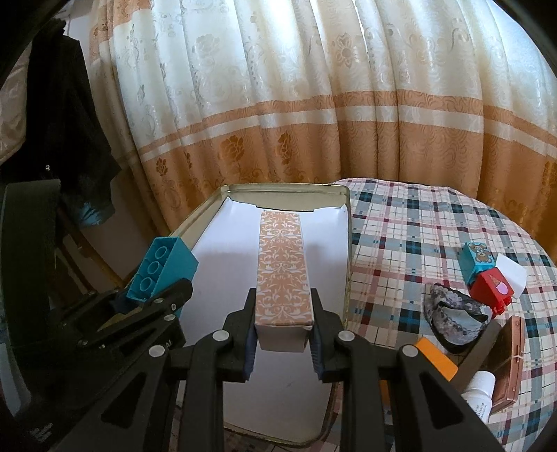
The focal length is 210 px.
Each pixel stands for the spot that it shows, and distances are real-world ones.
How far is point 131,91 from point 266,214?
0.94 metres

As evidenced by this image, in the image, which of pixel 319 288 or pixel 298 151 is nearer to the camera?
pixel 319 288

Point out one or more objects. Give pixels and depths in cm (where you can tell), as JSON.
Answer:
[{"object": "grey lace pouch", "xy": [456, 313]}, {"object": "checked tablecloth", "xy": [417, 229], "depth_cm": 25.2}, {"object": "red block", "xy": [494, 292]}, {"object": "small teal block", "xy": [475, 259]}, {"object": "white bottle", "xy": [482, 386]}, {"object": "white cube", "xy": [511, 273]}]

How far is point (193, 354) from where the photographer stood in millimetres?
64

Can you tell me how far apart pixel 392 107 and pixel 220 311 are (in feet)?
1.46

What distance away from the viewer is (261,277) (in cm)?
10.2

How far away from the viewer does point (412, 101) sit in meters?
0.28

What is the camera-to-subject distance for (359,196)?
0.34 metres

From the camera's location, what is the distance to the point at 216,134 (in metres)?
0.54

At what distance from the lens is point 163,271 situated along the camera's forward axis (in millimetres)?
147

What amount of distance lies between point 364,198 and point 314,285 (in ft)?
0.65

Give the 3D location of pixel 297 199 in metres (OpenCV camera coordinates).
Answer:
(0.025, -0.060, 0.314)

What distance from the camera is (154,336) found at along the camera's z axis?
82 millimetres

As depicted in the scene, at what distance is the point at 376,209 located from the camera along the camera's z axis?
0.31 m

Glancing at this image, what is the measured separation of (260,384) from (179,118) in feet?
2.39

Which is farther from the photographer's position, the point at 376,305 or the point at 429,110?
the point at 429,110

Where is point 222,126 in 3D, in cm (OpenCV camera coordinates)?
(-16.7, -32.2, 53.1)
